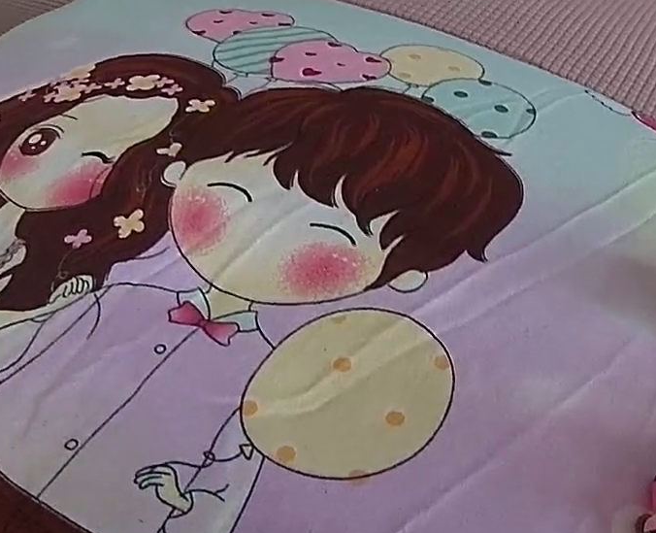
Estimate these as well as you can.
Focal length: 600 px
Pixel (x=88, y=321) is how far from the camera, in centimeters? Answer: 19.8 centimeters.
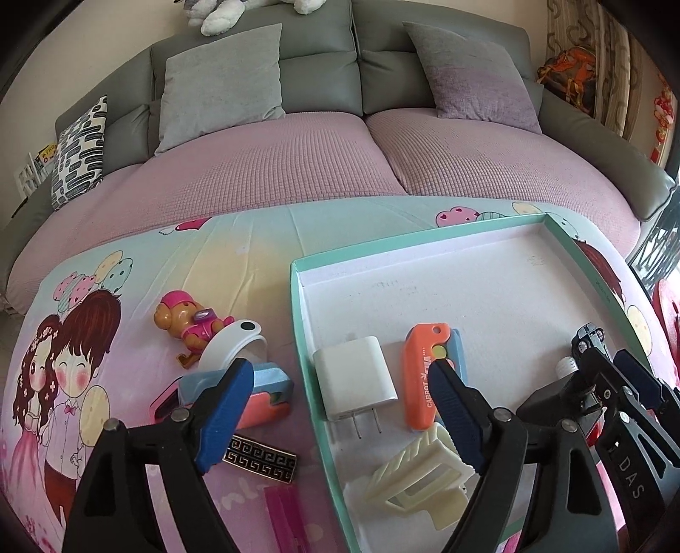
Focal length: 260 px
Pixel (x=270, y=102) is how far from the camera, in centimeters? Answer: 54.7 centimeters.
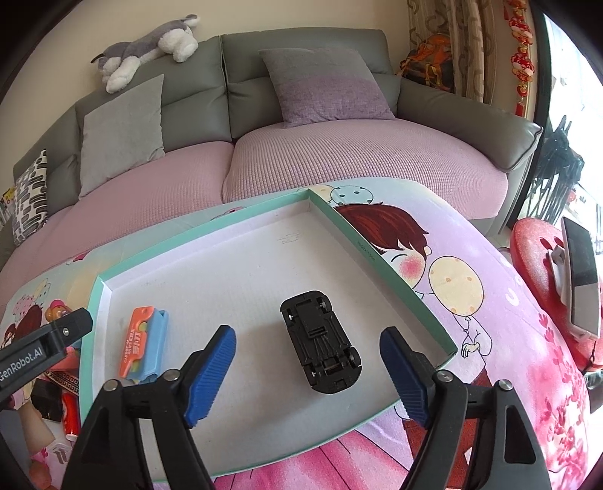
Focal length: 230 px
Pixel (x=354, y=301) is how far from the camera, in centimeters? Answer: 18.6 centimeters.
